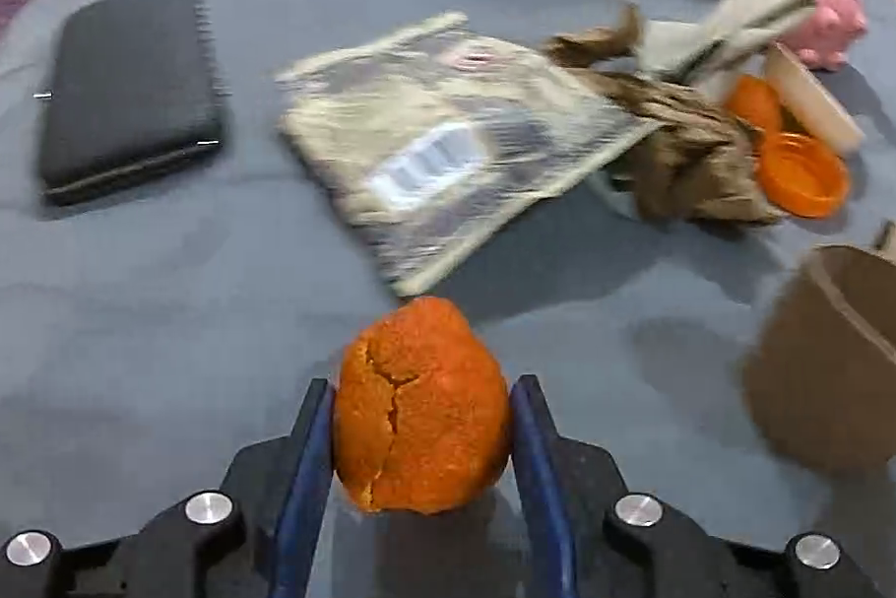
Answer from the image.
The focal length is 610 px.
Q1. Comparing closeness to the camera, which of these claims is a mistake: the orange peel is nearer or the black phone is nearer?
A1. the black phone is nearer

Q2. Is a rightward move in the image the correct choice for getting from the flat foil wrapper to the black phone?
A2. no

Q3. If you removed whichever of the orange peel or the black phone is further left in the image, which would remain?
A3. the orange peel

